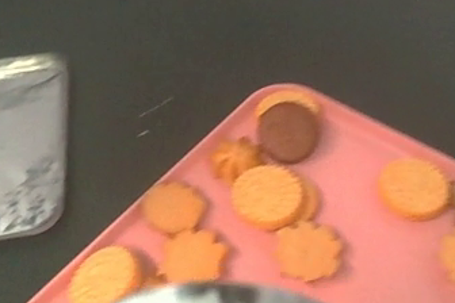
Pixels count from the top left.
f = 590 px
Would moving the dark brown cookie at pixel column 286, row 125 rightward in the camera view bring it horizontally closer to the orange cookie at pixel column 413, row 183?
Yes.

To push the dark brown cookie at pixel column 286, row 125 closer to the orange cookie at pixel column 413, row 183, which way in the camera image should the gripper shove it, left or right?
Right.

